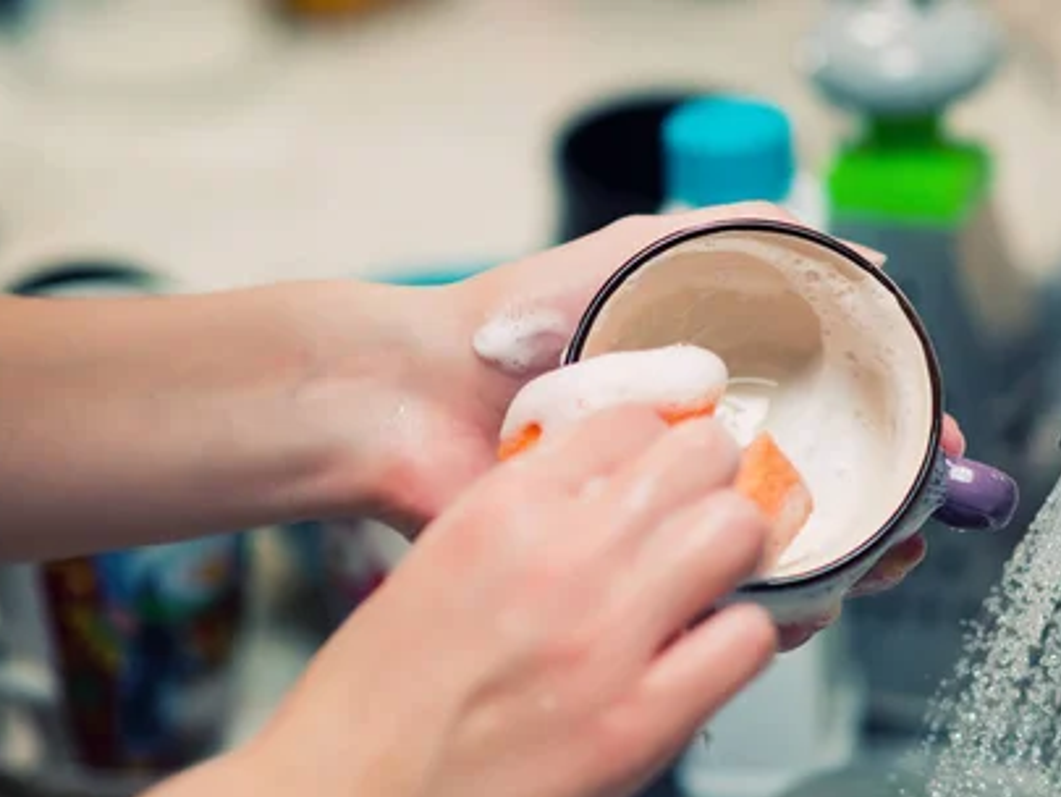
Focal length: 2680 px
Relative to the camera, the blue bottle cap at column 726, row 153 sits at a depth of 86 centimeters.
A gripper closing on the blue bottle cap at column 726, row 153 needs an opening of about 4 centimeters.
